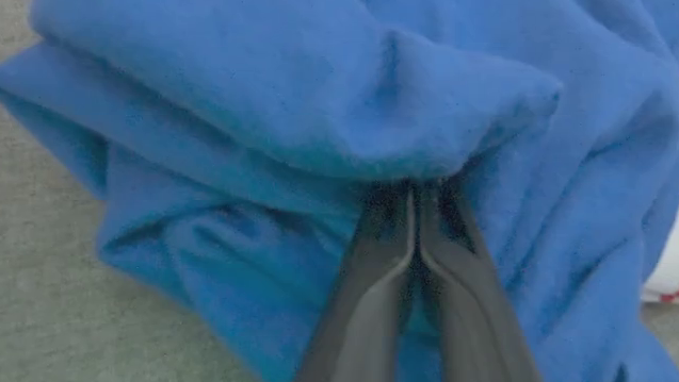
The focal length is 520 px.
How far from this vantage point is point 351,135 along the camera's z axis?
0.091 m

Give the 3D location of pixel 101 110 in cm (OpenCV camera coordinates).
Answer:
(-4.6, -1.6, 10.6)

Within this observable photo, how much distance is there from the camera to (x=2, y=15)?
0.163 m

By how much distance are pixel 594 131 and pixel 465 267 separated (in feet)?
0.163

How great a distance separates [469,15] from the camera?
0.132 m

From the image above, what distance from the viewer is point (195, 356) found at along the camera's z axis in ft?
0.374

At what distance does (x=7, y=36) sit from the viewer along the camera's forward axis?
0.517ft

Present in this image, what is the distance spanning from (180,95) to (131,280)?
0.155ft

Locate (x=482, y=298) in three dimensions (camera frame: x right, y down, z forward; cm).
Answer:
(2.0, 1.5, 7.2)

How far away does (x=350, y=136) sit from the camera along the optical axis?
0.091 meters

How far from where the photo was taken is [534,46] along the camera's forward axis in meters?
0.122

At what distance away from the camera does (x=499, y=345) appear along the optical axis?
0.215 feet

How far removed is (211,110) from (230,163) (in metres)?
0.012

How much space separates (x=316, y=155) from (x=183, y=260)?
37 millimetres

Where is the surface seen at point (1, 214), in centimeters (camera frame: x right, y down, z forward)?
(-7.6, 0.5, 12.7)

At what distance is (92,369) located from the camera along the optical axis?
0.111 metres
